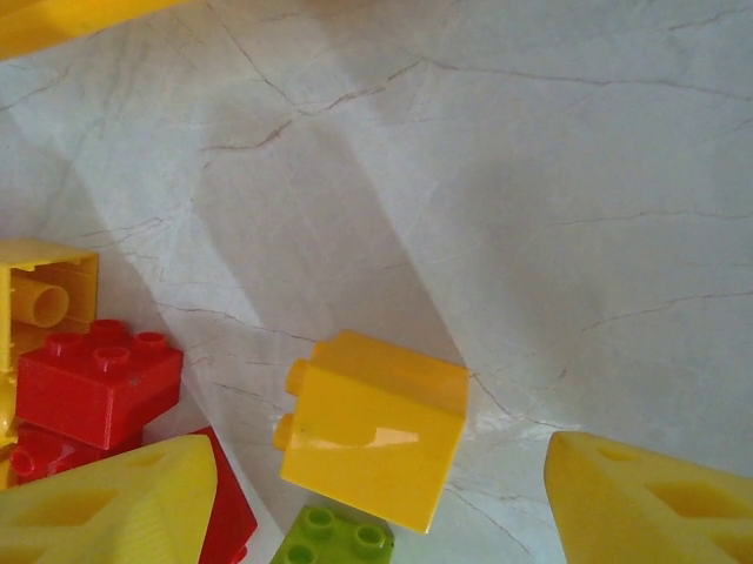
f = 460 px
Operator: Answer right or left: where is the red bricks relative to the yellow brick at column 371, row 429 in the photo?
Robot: Left
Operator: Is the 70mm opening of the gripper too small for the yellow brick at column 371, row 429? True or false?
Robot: False
